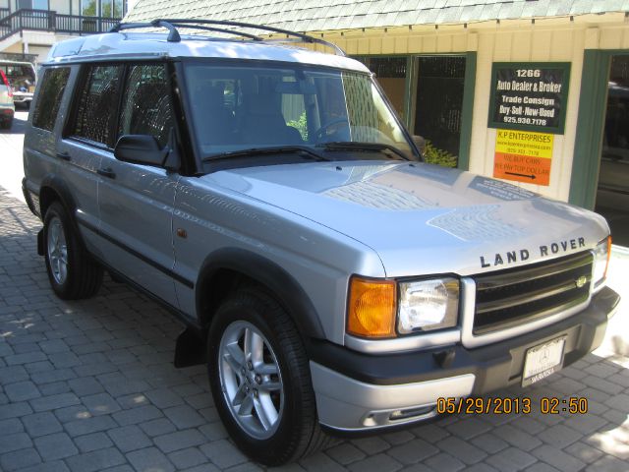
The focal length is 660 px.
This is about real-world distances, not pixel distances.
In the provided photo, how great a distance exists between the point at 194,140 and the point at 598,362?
323 cm

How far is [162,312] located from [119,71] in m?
2.02

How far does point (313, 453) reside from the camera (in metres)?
3.12

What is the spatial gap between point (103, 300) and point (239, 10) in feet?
25.1

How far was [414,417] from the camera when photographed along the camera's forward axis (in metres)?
2.78

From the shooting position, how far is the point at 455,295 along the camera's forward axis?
2781 millimetres

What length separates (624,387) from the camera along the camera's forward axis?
4.36 meters

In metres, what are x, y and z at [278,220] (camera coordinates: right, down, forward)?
(-0.16, -0.07, 3.03)

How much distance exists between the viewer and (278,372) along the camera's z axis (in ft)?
9.96

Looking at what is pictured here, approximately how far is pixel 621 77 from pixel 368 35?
12.0ft

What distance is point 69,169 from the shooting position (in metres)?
5.14

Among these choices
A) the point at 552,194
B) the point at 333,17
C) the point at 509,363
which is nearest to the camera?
the point at 509,363

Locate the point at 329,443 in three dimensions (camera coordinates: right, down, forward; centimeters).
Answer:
(7, 97, 310)

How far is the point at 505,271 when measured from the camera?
9.57 ft

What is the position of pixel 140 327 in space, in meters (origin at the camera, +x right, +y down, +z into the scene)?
(-1.36, 0.72, 5.17)

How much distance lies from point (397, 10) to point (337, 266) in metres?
6.18

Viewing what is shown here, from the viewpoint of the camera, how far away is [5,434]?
11.6 feet

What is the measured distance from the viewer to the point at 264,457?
126 inches

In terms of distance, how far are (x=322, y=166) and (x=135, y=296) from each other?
282cm

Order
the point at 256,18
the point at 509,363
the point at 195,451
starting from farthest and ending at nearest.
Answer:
the point at 256,18
the point at 195,451
the point at 509,363

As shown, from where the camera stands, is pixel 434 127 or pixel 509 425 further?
pixel 434 127

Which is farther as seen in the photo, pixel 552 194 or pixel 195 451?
pixel 552 194
